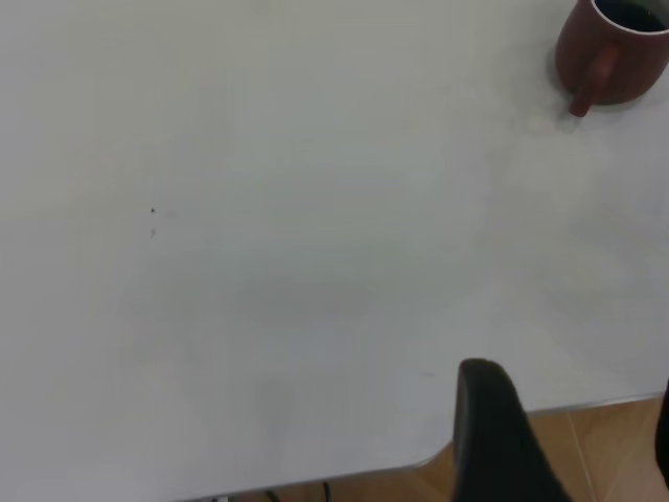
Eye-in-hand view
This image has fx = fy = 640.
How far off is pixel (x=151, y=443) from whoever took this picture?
45.8 centimetres.

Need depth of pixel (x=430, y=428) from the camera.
46.0 centimetres.

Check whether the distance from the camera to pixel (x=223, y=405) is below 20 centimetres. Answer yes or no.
No.

